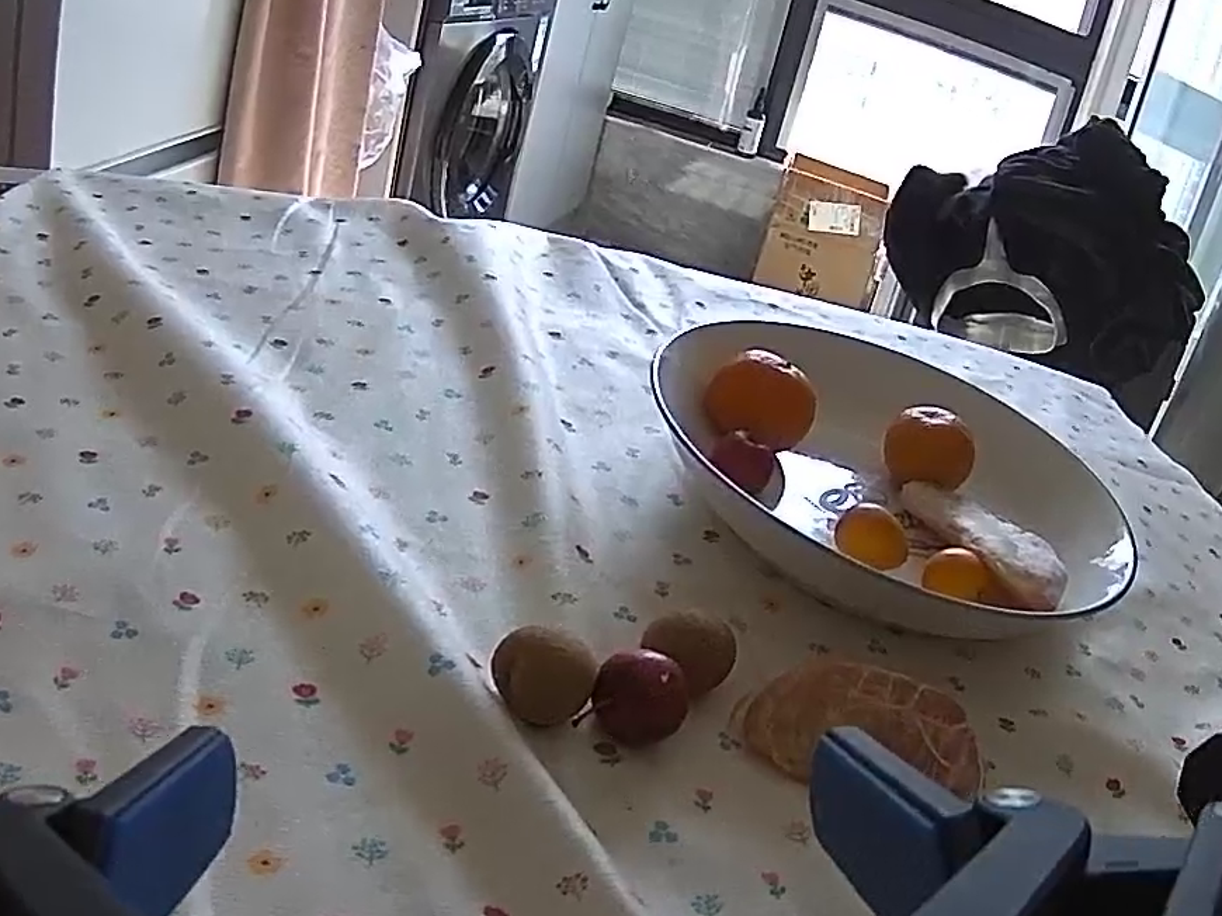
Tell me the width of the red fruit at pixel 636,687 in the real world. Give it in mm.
26 mm

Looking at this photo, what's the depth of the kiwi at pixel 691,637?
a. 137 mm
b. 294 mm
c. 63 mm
b

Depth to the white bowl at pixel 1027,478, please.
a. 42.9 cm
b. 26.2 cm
a

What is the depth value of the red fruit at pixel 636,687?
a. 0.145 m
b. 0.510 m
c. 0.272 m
c

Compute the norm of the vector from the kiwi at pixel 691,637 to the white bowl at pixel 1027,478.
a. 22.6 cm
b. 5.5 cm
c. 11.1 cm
a

